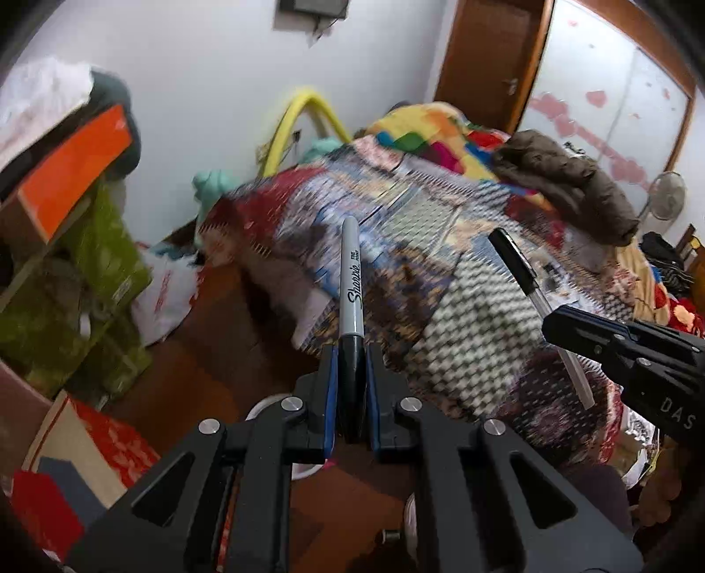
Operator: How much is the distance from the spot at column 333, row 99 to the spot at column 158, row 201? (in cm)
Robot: That's roughly 114.2 cm.
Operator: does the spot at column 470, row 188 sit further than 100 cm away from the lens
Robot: No
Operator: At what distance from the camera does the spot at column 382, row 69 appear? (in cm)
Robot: Somewhere near 152.0 cm.
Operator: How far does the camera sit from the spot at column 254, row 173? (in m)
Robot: 1.192 m from the camera.
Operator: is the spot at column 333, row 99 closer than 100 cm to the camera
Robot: No
